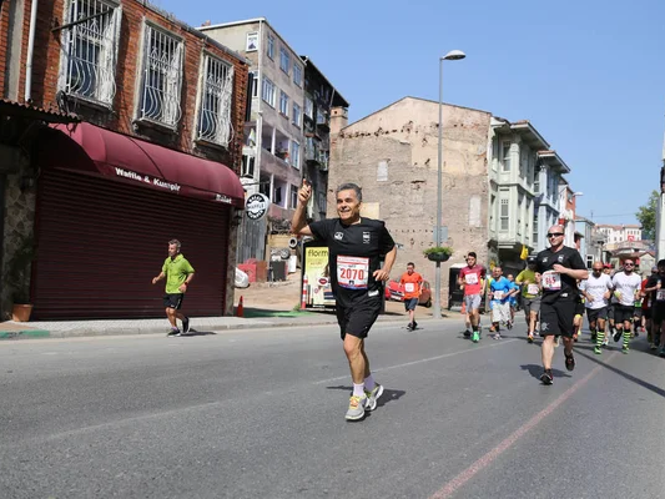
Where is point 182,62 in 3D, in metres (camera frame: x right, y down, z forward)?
(-4.10, -5.11, 17.57)

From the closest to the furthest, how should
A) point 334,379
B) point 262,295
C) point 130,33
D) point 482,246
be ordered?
1. point 334,379
2. point 130,33
3. point 262,295
4. point 482,246

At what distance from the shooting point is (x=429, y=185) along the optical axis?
4099cm

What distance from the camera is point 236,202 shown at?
693 inches

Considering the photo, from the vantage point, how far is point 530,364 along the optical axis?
383 inches

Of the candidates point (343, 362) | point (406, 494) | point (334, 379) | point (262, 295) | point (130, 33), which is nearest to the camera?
point (406, 494)

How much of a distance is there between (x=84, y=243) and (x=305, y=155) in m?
36.2

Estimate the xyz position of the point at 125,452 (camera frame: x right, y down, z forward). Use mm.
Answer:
(-1267, 1241, 3928)

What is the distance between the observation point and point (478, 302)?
14454mm

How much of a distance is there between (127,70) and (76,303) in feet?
19.4

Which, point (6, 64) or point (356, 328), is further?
point (6, 64)

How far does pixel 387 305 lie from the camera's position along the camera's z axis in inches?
1285

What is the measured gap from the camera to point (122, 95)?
611 inches

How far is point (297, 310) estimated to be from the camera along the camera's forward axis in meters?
24.1

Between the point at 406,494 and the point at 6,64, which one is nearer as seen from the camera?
the point at 406,494

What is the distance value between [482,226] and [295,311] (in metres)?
20.1

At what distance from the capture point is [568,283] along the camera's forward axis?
320 inches

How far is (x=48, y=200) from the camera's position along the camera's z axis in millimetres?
13453

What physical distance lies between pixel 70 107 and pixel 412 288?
31.5 ft

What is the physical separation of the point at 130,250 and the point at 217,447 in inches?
482

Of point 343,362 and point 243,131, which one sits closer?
point 343,362

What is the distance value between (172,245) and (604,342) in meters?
9.29

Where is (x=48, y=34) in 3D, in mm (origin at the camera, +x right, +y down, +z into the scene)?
(-6077, -4600, 13745)
